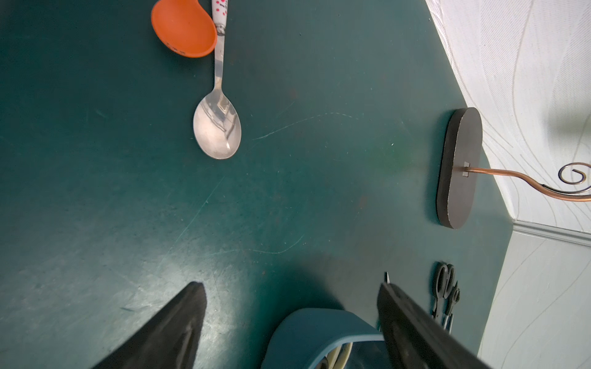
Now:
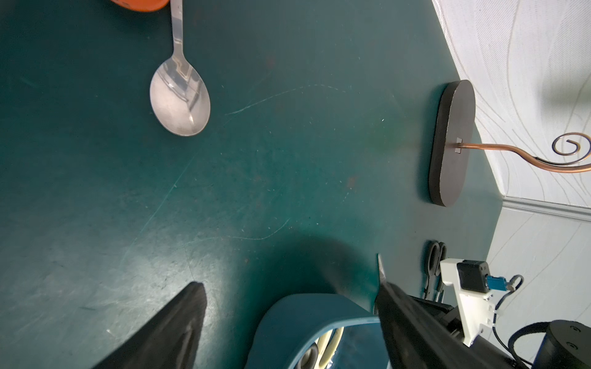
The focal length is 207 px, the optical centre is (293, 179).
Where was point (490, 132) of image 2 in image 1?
[498, 157]
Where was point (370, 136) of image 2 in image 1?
[380, 159]
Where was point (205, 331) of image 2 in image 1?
[223, 338]
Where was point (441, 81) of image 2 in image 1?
[448, 108]
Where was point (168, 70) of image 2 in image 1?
[210, 104]
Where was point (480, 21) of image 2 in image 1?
[485, 54]
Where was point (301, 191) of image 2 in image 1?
[316, 209]
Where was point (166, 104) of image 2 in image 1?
[205, 131]
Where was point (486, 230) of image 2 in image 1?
[496, 254]
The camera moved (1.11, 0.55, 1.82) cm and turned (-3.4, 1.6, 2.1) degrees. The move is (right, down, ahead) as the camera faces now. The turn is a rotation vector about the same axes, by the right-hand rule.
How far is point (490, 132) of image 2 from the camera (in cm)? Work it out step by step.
Match in image 1: (498, 157)
Lens distortion: small
Corrected for the turn = (498, 157) rotated by (3.4, -1.6, -2.1) degrees = (487, 138)
Shift in y = 138 - 132 = 6 px, too small to triangulate
Depth ≈ 49.9 cm
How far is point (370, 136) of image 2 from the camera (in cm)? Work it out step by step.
Match in image 1: (380, 159)
Lens distortion: small
Corrected for the turn = (380, 159) rotated by (3.4, -1.6, -2.1) degrees = (373, 144)
Shift in y = 144 - 136 = 8 px, too small to triangulate
Depth ≈ 27.1 cm
